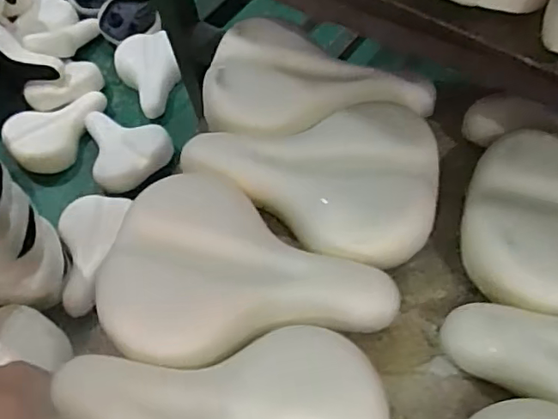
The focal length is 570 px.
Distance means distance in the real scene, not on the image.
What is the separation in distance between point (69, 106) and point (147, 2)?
1.362 ft

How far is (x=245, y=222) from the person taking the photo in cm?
52.4

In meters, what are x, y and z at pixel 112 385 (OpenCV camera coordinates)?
(-0.127, 0.134, 0.431)

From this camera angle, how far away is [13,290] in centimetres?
103.8

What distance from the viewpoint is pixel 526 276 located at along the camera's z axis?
466 millimetres

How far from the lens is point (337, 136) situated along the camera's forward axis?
577 millimetres

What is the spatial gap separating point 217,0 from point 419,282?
53.3 centimetres

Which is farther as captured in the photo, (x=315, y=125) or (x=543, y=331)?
(x=315, y=125)

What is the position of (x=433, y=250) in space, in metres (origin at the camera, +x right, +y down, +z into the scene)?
(0.154, 0.041, 0.563)

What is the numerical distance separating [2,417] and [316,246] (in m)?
0.29

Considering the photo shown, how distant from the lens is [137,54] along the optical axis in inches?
58.65

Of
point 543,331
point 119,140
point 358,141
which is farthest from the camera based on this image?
point 119,140

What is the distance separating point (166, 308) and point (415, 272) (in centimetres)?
24.0

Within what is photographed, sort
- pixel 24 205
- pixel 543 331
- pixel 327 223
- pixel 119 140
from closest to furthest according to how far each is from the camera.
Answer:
pixel 543 331, pixel 327 223, pixel 24 205, pixel 119 140

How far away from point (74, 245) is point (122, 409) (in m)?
0.81

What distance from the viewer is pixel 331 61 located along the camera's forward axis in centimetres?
65.1

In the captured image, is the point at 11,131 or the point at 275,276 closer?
the point at 275,276

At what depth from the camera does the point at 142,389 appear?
1.412 feet

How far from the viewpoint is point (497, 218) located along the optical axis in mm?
485

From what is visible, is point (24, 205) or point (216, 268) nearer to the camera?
point (216, 268)

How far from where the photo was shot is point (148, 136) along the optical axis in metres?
1.33

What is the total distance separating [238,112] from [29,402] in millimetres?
339

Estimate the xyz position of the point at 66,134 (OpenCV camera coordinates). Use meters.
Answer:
(-0.522, -0.185, 1.389)
